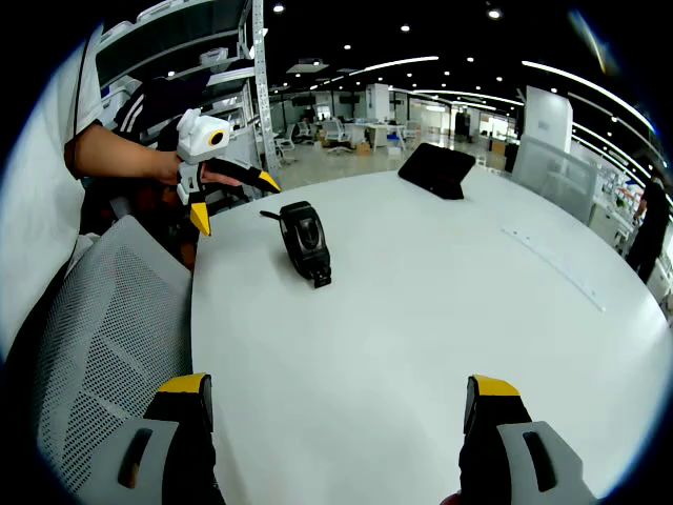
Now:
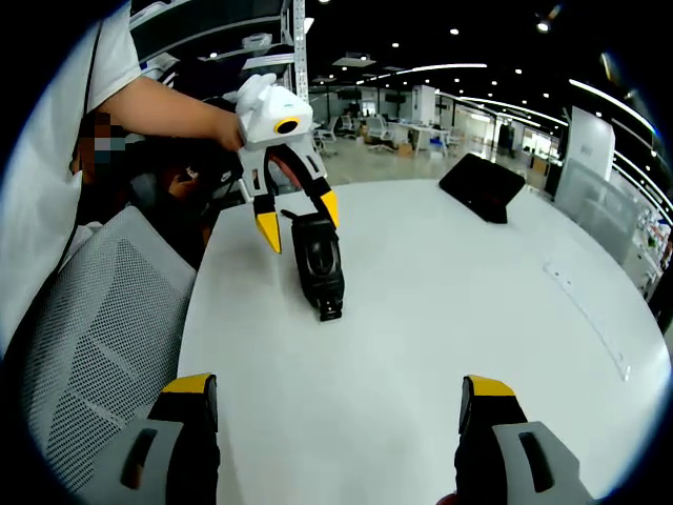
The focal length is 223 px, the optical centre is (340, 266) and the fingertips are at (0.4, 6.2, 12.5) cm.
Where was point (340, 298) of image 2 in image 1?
[328, 267]
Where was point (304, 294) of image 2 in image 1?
[296, 270]
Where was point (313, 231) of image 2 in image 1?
[301, 214]
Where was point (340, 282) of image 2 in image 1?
[326, 254]
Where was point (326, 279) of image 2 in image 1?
[314, 252]
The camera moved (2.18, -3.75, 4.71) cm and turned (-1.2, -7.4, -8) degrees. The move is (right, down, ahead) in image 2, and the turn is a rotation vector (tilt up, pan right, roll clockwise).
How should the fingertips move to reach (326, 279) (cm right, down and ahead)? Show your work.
Same point in image 1: (314, 252)
Lens distortion: small
Corrected for the turn = (314, 252) rotated by (1.2, 7.4, 8) degrees = (345, 246)
Parallax in y = 246 − 279 = -33 px
Pixels from centre = 246 − 266 = -20 px
Depth = (focal length × move down − pixels from centre × move ahead) / parallax = (223 × (-3.75) − (-20) × 4.71) / (-33) = (-836.25 − (-94.2)) / (-33) = -742.05 / (-33) = 22.5 cm
Right of the camera = (x − centre x) × depth / focal length = (326 − 340) × 22.5 / 223 = -1.4 cm
Down from the camera = (y − centre y) × depth / focal length = (279 − 266) × 22.5 / 223 = 1.3 cm
From the fingertips = (right, down, depth) − fingertips = (-1.4, 1.3, 22.5) − (0.4, 6.2, 12.5) = (-1.8, -4.9, 10.0) cm
Between the fingers? no
